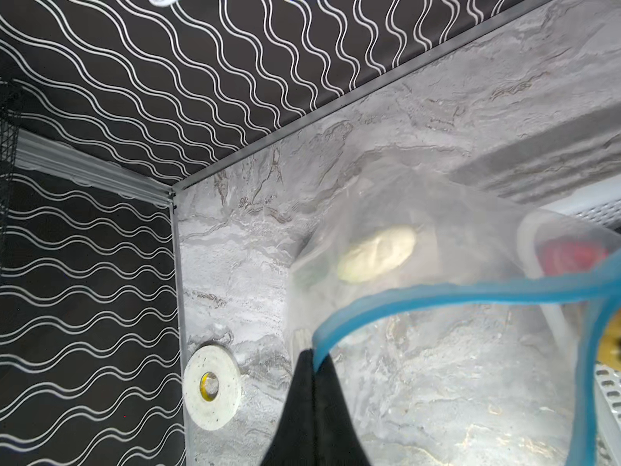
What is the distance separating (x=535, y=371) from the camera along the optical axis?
0.996ft

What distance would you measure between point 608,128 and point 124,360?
0.784 meters

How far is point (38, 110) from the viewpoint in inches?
15.49

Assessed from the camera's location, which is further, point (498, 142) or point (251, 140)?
point (251, 140)

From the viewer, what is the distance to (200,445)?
0.465 m

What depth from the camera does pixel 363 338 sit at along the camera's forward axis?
1.264 ft

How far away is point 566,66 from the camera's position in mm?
331

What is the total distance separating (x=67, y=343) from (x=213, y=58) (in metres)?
0.456

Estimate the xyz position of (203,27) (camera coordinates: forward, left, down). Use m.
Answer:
(0.341, 0.143, -0.258)

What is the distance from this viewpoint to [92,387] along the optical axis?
1.396 ft

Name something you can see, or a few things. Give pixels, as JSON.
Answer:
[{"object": "zip-top bag", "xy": [416, 210]}]

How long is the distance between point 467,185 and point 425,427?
303mm

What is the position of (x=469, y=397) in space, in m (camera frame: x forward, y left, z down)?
(0.325, -0.196, 0.188)

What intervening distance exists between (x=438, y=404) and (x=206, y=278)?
1.394ft

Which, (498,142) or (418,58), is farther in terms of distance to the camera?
(418,58)

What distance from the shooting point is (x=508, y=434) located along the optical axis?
30.5 centimetres

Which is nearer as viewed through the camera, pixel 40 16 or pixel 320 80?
pixel 40 16

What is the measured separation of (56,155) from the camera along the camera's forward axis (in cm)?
45.0
